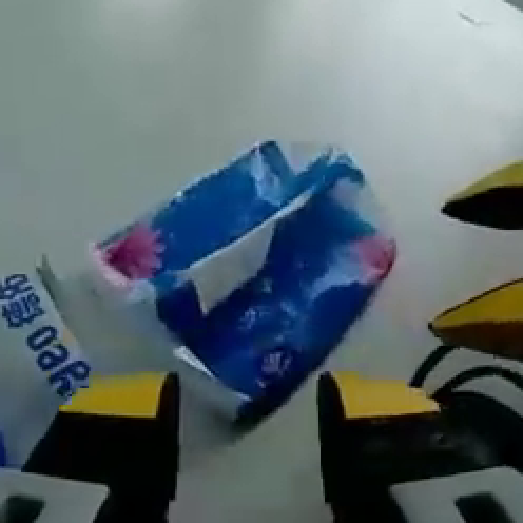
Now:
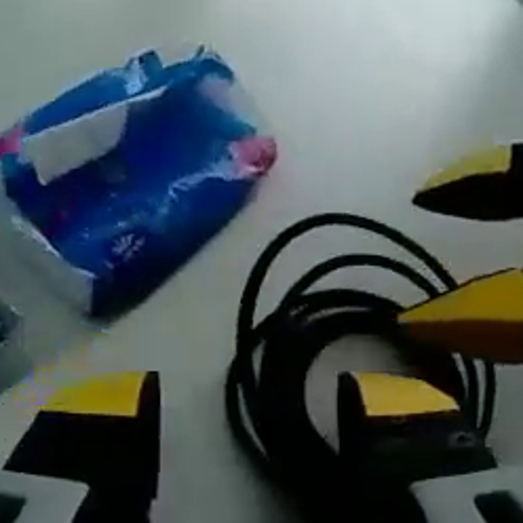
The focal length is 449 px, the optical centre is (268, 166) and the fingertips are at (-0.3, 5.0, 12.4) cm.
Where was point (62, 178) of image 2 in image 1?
[220, 303]
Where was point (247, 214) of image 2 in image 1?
[370, 315]
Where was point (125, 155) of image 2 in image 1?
[268, 268]
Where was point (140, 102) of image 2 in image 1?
[284, 217]
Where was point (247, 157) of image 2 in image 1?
[370, 259]
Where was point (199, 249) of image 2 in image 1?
[328, 354]
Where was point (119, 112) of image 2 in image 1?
[267, 232]
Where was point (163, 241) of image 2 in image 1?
[306, 356]
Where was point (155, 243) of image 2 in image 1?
[299, 360]
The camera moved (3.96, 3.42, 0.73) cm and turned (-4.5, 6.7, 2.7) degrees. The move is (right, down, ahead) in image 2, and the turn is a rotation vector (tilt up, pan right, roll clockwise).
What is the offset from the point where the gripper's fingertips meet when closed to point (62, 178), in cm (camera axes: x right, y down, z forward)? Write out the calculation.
Same point in image 1: (220, 303)
Lens distortion: too large to triangulate
Depth by eye ≈ 15.7 cm
Right of the camera ≈ -7.8 cm
Down from the camera ≈ 0.5 cm
From the fingertips = (right, down, depth) − fingertips = (-7.8, 0.5, 15.7) − (-0.3, 5.0, 12.4) = (-7.5, -4.5, 3.3) cm
Between the fingers? no
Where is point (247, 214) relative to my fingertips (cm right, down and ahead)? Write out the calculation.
Same point in image 1: (370, 315)
Lens distortion: too large to triangulate
Depth by eye ≈ 22.2 cm
Right of the camera = (x − centre x) × depth / focal length = (247 − 268) × 22.2 / 449 = -1.0 cm
Down from the camera = (y − centre y) × depth / focal length = (214 − 166) × 22.2 / 449 = 2.4 cm
From the fingertips = (right, down, depth) − fingertips = (-1.0, 2.4, 22.2) − (-0.3, 5.0, 12.4) = (-0.7, -2.6, 9.8) cm
Between the fingers? no
